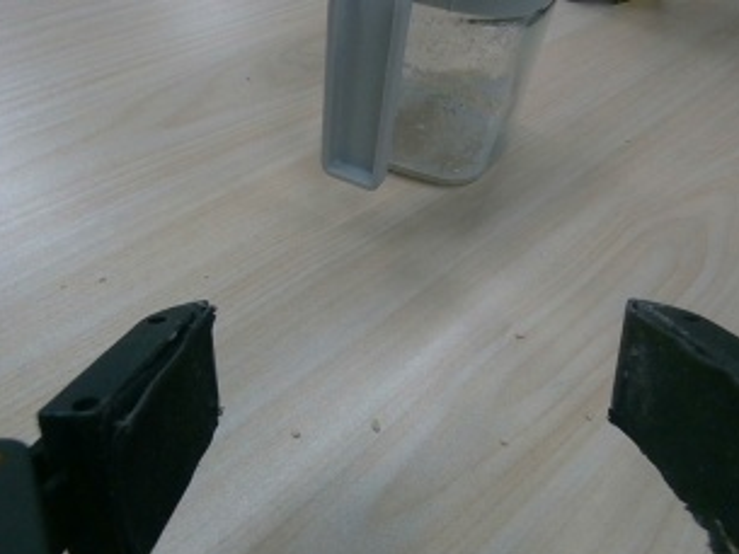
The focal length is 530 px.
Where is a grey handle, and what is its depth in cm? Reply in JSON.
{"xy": [367, 30], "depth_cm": 14.7}
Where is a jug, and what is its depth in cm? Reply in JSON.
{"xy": [384, 122], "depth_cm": 16.2}
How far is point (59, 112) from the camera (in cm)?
22.5
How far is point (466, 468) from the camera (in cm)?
14.3
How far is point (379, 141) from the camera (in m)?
0.165
